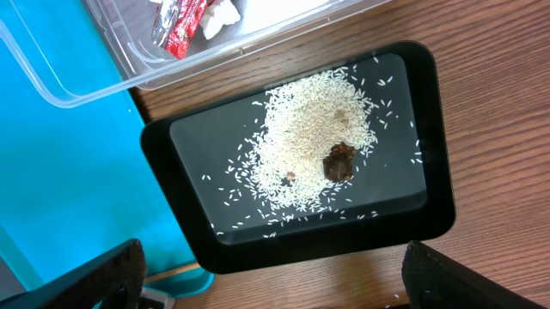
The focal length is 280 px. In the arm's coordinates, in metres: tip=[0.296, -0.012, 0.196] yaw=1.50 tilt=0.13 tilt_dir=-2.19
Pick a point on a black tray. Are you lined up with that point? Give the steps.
Black tray: pixel (401, 189)
Where the gripper would land: (295, 117)
Gap right in the image: about 0.116 m
Gap up in the image: about -0.074 m
Image right, in the arm's axes = (cos(yaw), sin(yaw)) = (cos(1.50), sin(1.50)) = (0.071, 0.997)
Image up, in the arm's axes = (-sin(yaw), cos(yaw)) = (-0.997, 0.071)
Move = gap right * image right + gap up * image up = 0.116 * (0.071, 0.997) + (-0.074) * (-0.997, 0.071) = (0.082, 0.110) m
New position = tip + move = (0.296, -0.012) + (0.082, 0.110) = (0.378, 0.098) m
Length of the move = sqrt(0.082^2 + 0.110^2) = 0.137 m
Lined up (within 0.02 m)? 0.137 >= 0.02, so no
